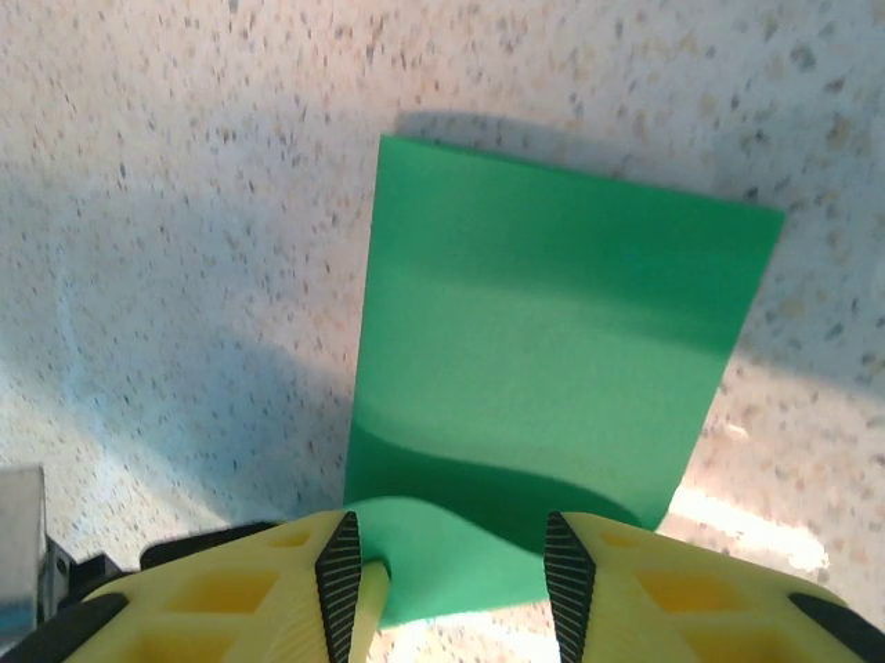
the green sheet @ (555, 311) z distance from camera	13.7 centimetres
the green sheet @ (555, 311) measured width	9.9 centimetres
